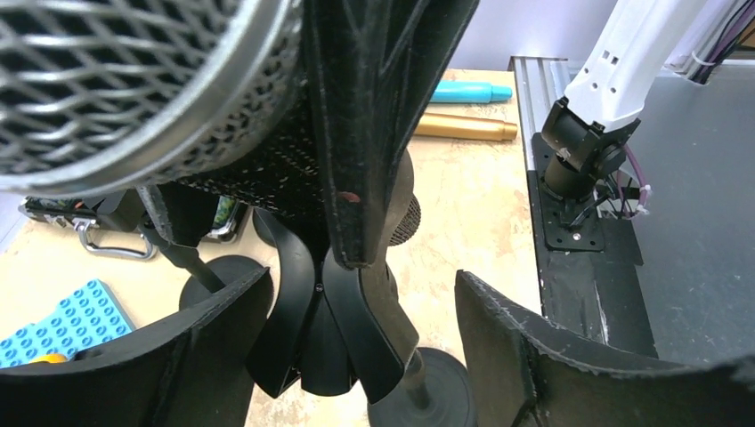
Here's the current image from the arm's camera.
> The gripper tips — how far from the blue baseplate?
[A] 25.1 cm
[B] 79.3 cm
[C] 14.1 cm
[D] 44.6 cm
[D]
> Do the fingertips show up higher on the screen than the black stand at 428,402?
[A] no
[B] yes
[B]
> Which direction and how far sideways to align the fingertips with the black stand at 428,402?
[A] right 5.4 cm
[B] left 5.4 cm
[A]
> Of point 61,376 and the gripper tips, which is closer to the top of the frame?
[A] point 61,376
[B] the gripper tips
[B]
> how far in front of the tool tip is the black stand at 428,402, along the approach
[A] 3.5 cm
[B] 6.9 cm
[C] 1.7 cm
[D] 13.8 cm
[A]
